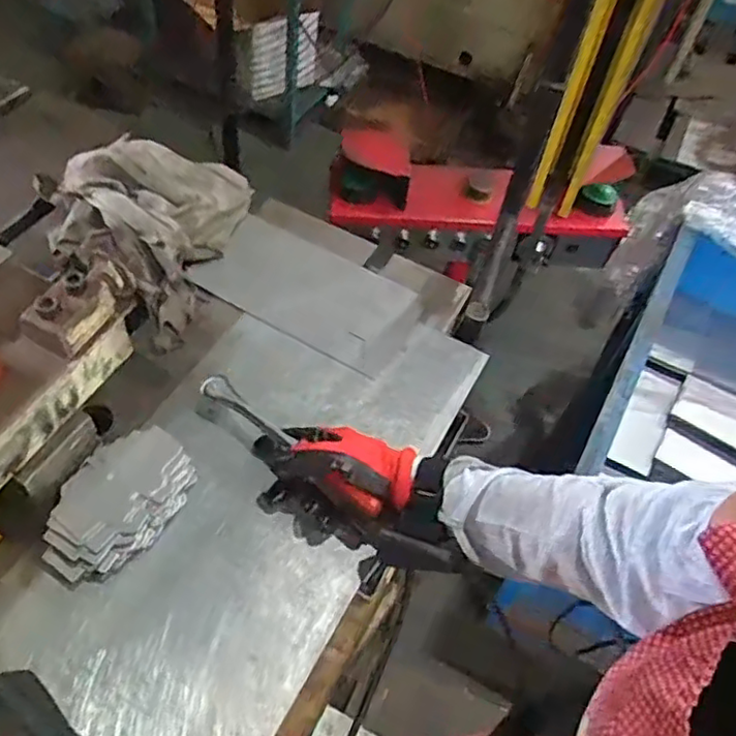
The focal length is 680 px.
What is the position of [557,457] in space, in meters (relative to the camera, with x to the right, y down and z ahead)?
(0.524, 0.247, 1.869)

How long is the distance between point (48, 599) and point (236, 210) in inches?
18.88

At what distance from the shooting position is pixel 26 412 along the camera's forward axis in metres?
0.521

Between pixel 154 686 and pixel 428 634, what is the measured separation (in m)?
1.169

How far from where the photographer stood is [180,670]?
0.542m

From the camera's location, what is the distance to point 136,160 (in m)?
0.802

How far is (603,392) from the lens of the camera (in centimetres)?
177.1

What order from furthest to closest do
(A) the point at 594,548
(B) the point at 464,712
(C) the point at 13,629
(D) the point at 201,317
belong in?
(B) the point at 464,712
(D) the point at 201,317
(C) the point at 13,629
(A) the point at 594,548

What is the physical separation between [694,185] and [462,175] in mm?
627

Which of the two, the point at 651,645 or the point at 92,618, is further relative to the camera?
the point at 92,618

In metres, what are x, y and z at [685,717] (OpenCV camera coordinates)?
(0.110, 0.121, 0.234)

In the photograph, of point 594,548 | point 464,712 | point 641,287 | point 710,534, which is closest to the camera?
point 710,534

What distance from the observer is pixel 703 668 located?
0.246 meters

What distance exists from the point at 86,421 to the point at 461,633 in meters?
1.250

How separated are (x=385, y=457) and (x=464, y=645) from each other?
1.193m

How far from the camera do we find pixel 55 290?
1.727ft

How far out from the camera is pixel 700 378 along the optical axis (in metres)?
1.592

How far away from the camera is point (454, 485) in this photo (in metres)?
0.541

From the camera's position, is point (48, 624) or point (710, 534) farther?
point (48, 624)

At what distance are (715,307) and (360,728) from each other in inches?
48.22

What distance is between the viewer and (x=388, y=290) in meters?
0.805

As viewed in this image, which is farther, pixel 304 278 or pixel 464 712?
pixel 464 712

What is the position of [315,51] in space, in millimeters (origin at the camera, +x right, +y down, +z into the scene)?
(-171, -1041, 2224)
